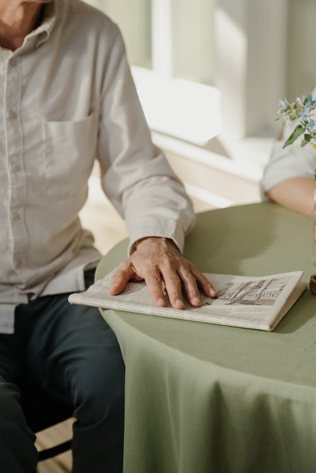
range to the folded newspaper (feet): 5.7
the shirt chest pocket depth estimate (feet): 7.0
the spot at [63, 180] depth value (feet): 7.0
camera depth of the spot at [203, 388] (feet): 5.4
